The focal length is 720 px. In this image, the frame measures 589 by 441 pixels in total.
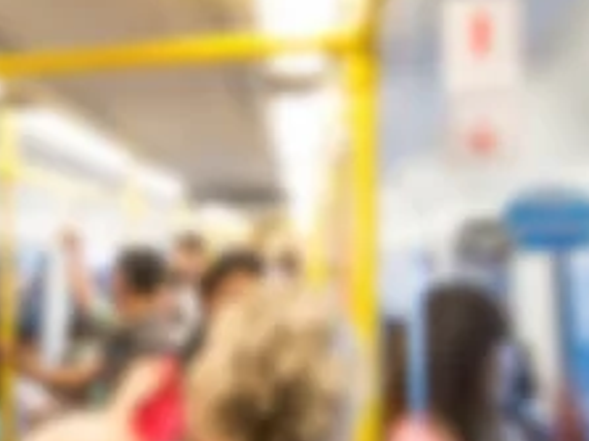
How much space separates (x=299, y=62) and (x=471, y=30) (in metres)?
2.17

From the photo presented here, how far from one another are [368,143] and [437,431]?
61 cm

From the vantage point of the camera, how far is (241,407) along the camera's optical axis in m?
1.16

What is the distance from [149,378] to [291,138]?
3744 millimetres

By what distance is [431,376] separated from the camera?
1.62 m

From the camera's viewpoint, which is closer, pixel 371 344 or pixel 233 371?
pixel 233 371

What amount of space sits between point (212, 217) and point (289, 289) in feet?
27.7

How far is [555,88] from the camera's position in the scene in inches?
56.2

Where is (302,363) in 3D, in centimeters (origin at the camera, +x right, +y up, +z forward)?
(0, -24, 124)

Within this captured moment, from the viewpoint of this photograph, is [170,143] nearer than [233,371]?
No

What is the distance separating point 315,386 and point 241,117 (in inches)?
156

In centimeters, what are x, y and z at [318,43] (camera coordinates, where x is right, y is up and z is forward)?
(3, 36, 151)

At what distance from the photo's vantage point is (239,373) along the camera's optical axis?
1191 millimetres

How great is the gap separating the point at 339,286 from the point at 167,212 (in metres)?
8.16

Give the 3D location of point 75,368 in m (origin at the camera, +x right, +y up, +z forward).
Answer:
(-1.04, -0.70, 3.25)

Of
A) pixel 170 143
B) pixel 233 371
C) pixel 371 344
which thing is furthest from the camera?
pixel 170 143

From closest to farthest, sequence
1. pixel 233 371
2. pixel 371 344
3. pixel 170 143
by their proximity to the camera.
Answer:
pixel 233 371 → pixel 371 344 → pixel 170 143

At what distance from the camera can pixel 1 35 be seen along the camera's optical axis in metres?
2.97

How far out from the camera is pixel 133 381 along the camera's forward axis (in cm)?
201

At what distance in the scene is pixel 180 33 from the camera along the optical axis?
3.01m

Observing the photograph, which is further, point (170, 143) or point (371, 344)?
point (170, 143)

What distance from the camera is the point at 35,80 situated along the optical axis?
3.46m

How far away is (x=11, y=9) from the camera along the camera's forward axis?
2.67 m
